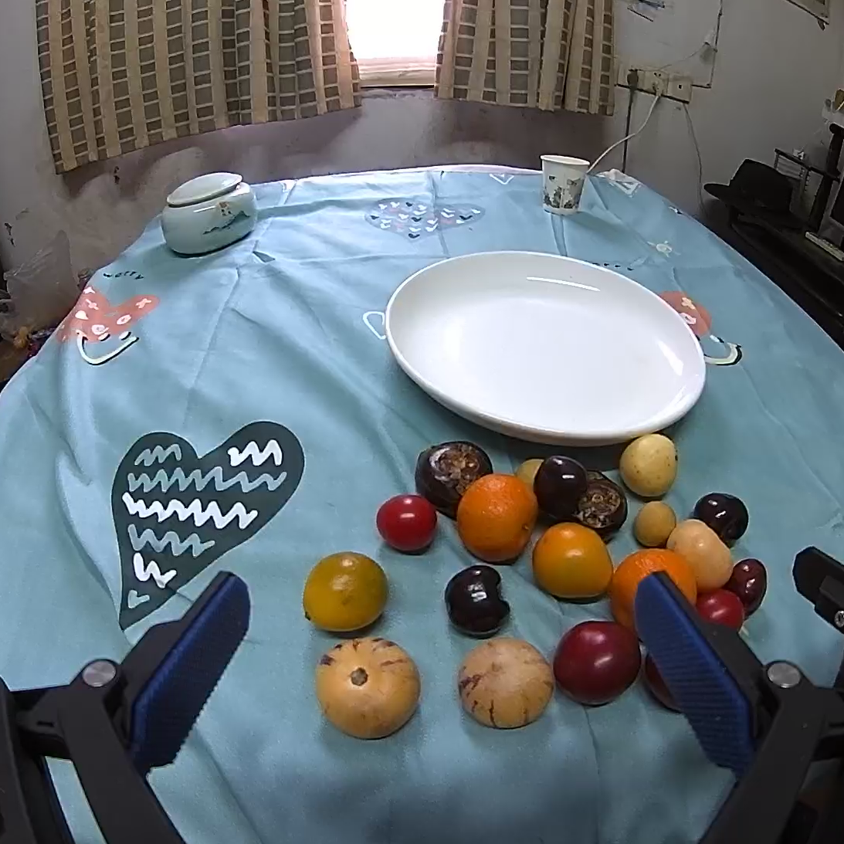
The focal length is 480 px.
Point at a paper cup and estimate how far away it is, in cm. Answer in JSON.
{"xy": [562, 173], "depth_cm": 58.5}
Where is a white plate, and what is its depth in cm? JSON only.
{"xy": [537, 347], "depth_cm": 37.9}
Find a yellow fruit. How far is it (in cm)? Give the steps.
Location: (347, 588)
Edge pixels: (303, 591), (387, 591)
Size in the image = 387 - 303 = 84 px
Physical size: about 3.9 cm
Distance = focal length * physical size / size in the image = 480 * 3.9 / 84 = 22.3 cm
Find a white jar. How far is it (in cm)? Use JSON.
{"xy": [210, 211], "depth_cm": 50.1}
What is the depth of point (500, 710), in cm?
17.2
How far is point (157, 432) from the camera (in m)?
0.312
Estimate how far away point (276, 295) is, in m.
0.447
